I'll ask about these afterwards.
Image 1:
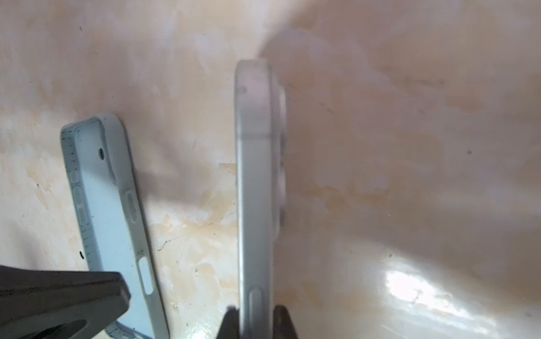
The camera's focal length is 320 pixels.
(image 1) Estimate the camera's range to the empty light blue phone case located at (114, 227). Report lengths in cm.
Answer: 22.0 cm.
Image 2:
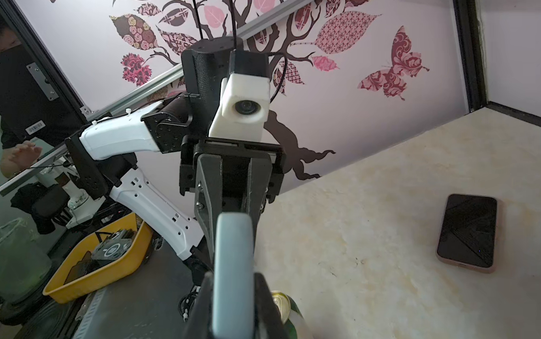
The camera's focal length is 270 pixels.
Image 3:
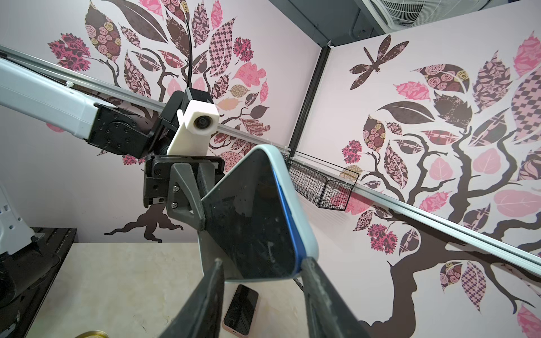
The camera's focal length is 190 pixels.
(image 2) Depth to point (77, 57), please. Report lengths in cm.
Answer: 62.9 cm.
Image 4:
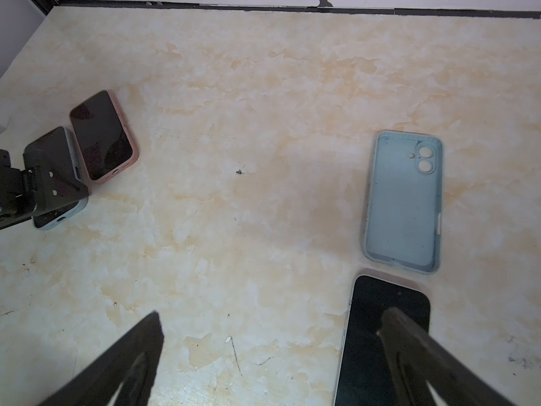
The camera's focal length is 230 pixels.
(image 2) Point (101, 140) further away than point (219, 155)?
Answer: Yes.
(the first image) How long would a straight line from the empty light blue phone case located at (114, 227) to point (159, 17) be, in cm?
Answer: 13.7 cm.
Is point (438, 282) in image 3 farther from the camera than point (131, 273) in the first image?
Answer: Yes.
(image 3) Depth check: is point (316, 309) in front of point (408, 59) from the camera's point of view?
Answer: Yes.
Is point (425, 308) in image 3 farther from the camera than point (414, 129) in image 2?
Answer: No.
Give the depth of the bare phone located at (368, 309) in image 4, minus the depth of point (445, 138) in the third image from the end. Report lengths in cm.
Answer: -51.4 cm.
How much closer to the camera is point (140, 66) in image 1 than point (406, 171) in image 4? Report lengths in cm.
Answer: 9.5 cm.
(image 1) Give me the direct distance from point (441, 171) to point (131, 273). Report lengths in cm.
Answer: 20.1 cm.
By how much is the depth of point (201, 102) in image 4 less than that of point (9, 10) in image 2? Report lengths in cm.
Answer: 19.1 cm.
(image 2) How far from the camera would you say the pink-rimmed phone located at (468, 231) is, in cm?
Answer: 52.0 cm.
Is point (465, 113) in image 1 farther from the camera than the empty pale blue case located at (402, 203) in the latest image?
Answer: No.
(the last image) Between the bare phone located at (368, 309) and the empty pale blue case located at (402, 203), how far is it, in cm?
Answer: 11.6 cm.
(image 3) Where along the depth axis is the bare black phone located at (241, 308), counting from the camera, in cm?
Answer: 53.9 cm.
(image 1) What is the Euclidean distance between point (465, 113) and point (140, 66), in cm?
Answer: 15.6 cm.
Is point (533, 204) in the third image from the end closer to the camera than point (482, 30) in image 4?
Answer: No.
